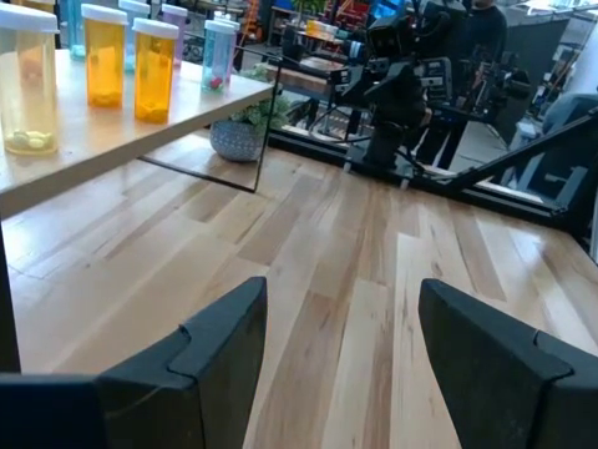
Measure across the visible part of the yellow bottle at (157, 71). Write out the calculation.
Real size ≈ 2.3 cm
Edge pixels: (135, 71), (172, 71)
Apparent size = 172 - 135 = 37 px
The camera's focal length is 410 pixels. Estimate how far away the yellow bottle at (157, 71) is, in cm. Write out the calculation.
Depth = focal length · real size / apparent size = 410 · 2.3 / 37 = 25.5 cm
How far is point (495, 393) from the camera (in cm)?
7.2
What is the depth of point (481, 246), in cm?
58.0
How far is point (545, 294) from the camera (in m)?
0.50
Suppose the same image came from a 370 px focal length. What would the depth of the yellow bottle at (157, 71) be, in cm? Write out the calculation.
Depth = focal length · real size / apparent size = 370 · 2.3 / 37 = 23.0 cm
